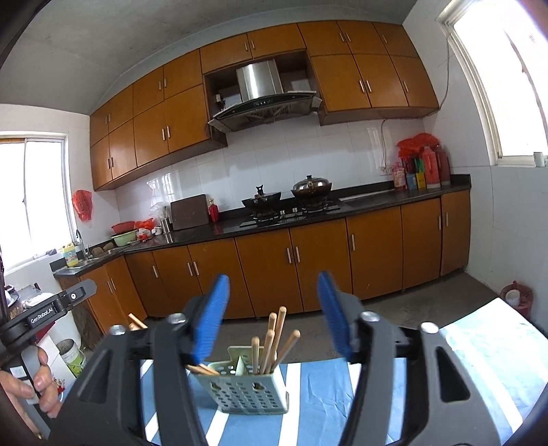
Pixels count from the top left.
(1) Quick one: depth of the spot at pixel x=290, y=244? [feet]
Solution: 4.5
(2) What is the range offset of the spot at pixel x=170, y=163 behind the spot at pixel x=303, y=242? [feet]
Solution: 1.6
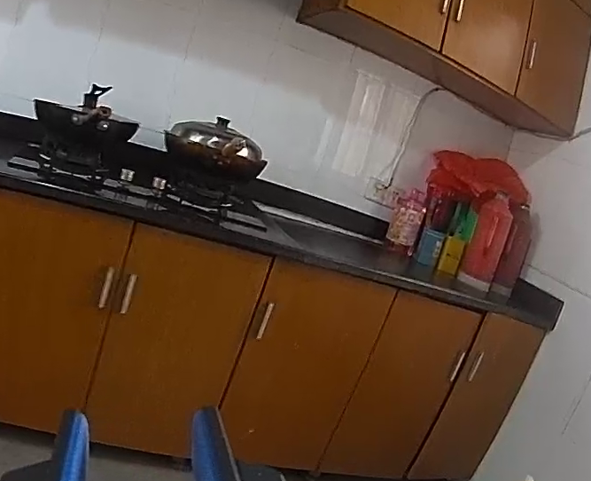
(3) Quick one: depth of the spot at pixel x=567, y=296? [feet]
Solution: 6.1
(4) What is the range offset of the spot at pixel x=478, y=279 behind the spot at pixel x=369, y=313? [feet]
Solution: 1.2
